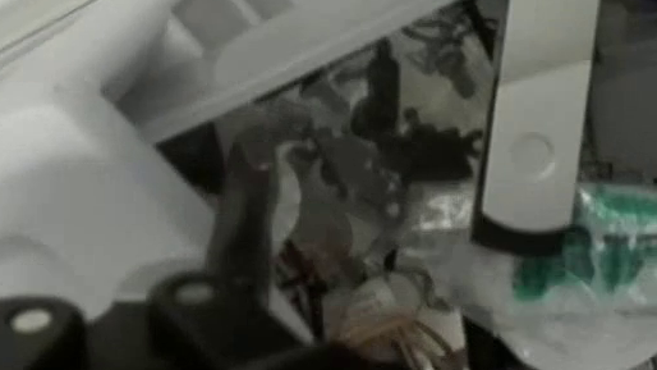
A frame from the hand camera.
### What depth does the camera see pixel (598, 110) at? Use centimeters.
19.4

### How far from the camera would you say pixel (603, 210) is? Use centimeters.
18.9

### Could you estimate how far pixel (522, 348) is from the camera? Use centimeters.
21.3

